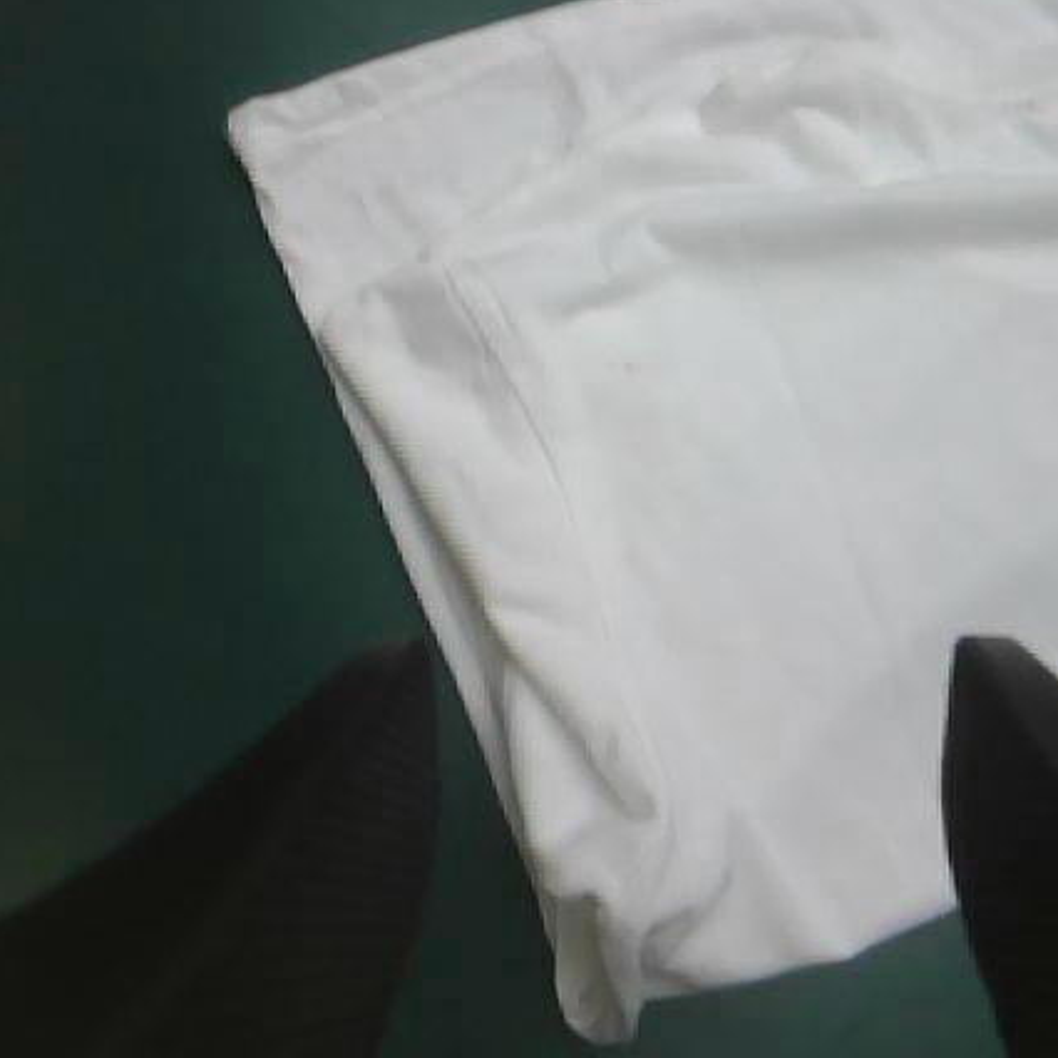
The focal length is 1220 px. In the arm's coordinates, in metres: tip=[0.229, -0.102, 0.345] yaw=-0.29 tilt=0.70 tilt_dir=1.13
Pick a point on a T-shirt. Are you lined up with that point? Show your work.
T-shirt: pixel (949, 413)
Going straight down, the gripper lands at: (599, 787)
Offset right in the image: about 0.122 m
Offset up in the image: about 0.121 m
Image right, in the arm's axes = (cos(yaw), sin(yaw)) = (cos(-0.29), sin(-0.29)) = (0.958, -0.286)
Image up, in the arm's axes = (-sin(yaw), cos(yaw)) = (0.286, 0.958)
Move = offset right * image right + offset up * image up = 0.122 * (0.958, -0.286) + 0.121 * (0.286, 0.958) = (0.151, 0.081) m
New position = tip + move = (0.229, -0.102) + (0.151, 0.081) = (0.380, -0.021) m
Distance to move = sqrt(0.151^2 + 0.081^2) = 0.171 m
Lined up (within 0.02 m)? 0.171 >= 0.02, so no
